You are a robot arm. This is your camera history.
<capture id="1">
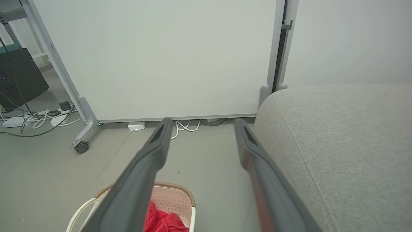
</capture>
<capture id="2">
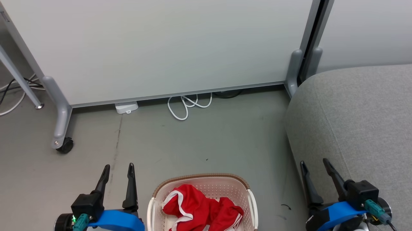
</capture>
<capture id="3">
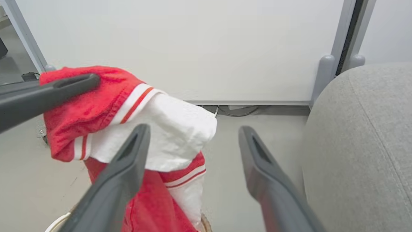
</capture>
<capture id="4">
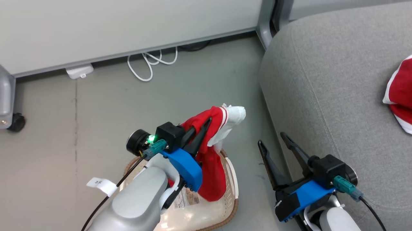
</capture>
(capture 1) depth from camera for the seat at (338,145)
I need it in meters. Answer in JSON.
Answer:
{"result_m": 0.249}
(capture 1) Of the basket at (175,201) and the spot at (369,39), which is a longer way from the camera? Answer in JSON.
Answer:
{"result": "spot at (369,39)"}
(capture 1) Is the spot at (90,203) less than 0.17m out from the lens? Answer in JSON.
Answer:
{"result": false}
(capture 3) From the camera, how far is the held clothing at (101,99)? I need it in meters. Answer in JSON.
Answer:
{"result_m": 0.153}
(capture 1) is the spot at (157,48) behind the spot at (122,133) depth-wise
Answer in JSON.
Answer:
{"result": false}
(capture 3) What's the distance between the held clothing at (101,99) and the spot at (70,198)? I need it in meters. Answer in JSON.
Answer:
{"result_m": 0.627}
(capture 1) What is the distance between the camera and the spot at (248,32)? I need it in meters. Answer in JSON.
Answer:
{"result_m": 0.613}
